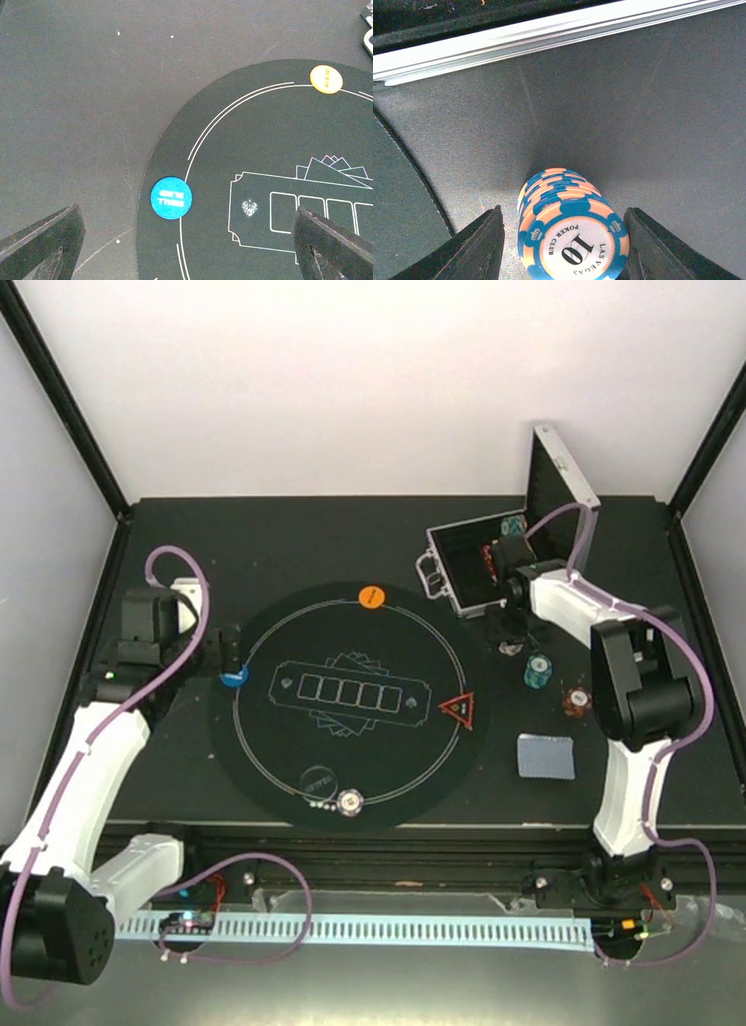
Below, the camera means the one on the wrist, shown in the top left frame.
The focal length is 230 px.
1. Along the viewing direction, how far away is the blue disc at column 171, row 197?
approximately 0.270 meters
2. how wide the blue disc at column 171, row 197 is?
approximately 0.049 meters
